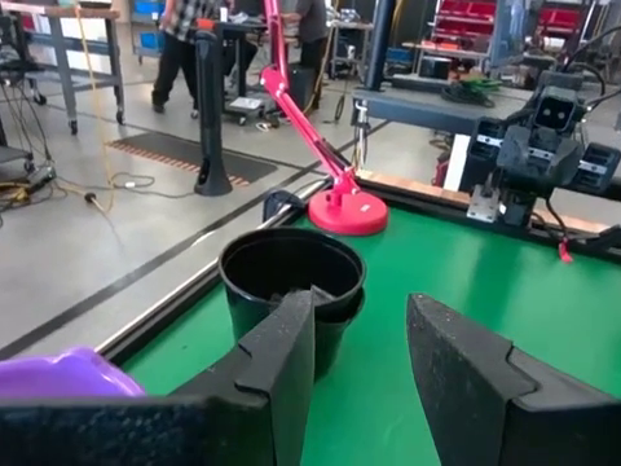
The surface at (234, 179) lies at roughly 3.17 meters from the camera.
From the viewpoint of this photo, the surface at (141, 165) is 3.26 meters away.
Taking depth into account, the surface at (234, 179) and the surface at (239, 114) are 1.70 meters apart.
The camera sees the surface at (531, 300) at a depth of 0.57 meters.
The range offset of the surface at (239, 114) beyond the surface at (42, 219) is 2.19 meters.
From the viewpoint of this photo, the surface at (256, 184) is 3.13 meters away.
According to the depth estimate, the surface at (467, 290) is 0.59 meters from the camera.
